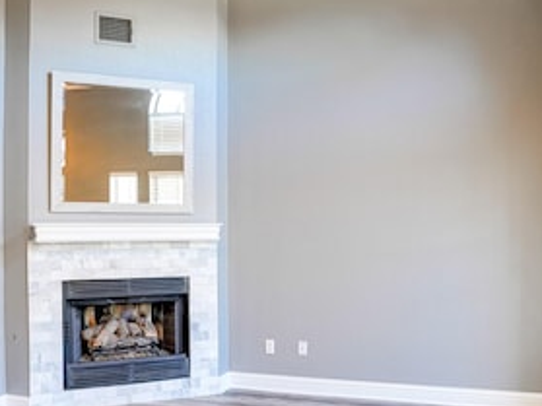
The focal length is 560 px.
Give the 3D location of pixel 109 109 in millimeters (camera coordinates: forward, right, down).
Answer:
(4114, -1196, -685)

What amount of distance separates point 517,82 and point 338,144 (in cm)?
131

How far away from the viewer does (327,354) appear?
14.3 feet

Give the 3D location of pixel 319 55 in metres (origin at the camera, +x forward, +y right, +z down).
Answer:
(4.47, 0.37, -1.15)

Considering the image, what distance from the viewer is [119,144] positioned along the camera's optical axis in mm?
4139

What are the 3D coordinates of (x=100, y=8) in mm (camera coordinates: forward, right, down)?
(4109, -1262, -1422)

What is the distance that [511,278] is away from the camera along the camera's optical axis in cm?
409

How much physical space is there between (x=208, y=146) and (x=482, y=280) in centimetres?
226

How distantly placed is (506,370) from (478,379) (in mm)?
197

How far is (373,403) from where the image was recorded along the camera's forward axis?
417cm

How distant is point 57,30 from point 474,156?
3135 mm

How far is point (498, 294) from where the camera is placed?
13.5 feet

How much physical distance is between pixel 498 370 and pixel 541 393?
1.02ft

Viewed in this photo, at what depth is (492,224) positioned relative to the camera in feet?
13.6

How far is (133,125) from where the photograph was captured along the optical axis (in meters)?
4.18

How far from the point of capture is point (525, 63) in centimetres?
410

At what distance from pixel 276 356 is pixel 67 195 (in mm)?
2036

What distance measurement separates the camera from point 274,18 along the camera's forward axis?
4.56m
